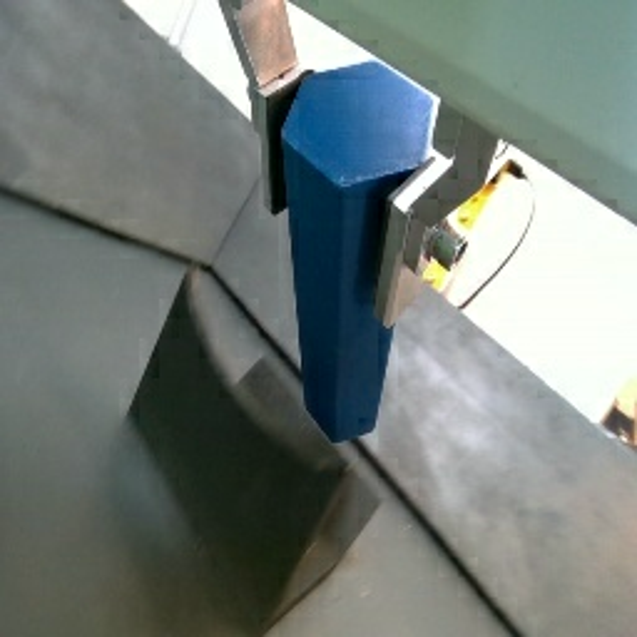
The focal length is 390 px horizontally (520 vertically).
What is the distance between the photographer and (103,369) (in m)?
0.239

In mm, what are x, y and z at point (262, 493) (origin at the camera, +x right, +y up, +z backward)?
(-22, -58, -175)

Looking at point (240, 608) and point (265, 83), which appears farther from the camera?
point (240, 608)

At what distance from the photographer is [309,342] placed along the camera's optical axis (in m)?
0.172

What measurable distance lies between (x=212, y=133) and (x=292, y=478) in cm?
45.6

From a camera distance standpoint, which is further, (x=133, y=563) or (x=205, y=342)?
(x=205, y=342)

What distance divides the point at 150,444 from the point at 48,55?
12.22 inches

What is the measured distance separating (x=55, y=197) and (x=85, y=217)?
0.092 ft

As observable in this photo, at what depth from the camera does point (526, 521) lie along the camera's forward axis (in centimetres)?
35.4

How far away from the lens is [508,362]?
44.6 cm

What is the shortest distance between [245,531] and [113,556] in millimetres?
55

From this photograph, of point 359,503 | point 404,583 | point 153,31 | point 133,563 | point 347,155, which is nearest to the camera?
point 347,155

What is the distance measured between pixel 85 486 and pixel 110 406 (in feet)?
0.169

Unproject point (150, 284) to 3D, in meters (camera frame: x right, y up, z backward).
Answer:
(-0.155, 0.026, -0.375)

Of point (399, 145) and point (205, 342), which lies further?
point (205, 342)

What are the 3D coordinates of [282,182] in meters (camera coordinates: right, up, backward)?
(-0.011, 0.040, -0.150)

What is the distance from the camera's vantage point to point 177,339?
20.9 centimetres

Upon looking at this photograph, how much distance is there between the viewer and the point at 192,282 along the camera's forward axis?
21.1cm

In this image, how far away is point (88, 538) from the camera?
0.156 meters

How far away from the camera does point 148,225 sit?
43.0cm

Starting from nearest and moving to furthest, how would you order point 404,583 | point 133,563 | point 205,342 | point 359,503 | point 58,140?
1. point 133,563
2. point 205,342
3. point 359,503
4. point 404,583
5. point 58,140

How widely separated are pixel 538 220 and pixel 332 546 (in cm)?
47.5

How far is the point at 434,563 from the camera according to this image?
320 mm
